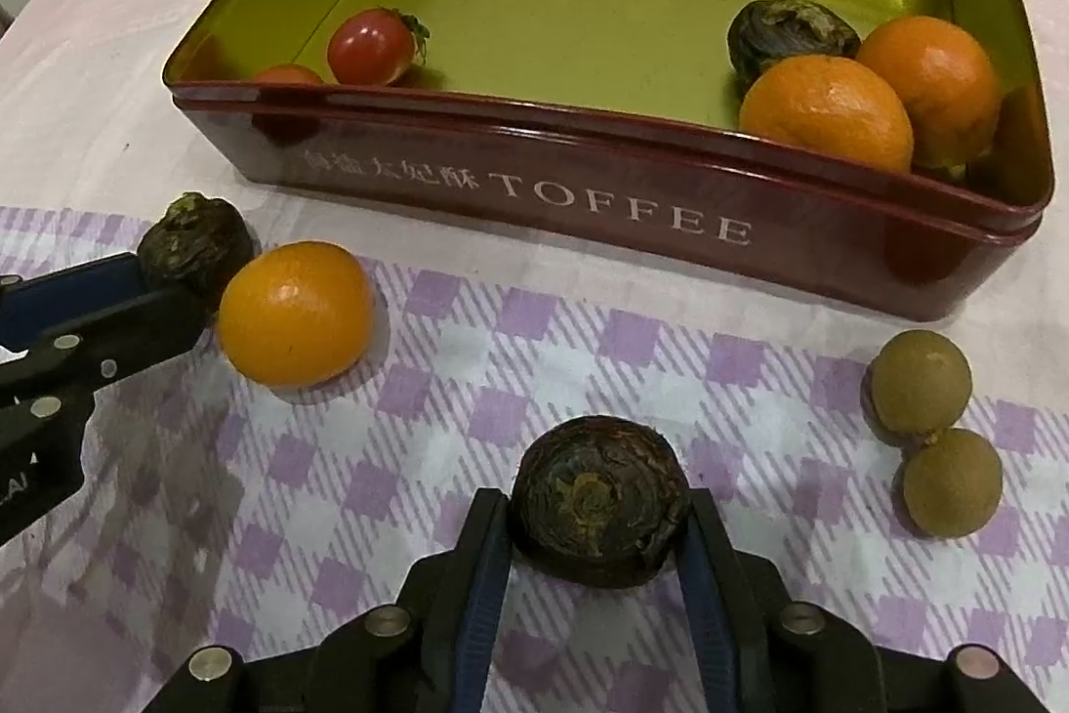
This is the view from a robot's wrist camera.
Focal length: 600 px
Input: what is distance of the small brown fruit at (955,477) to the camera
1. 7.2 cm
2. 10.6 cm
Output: 2
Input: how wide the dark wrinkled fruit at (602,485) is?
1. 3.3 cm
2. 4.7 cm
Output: 1
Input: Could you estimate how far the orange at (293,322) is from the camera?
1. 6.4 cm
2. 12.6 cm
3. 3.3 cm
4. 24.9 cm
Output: 2
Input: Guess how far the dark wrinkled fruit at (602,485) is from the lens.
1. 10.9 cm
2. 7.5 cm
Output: 1
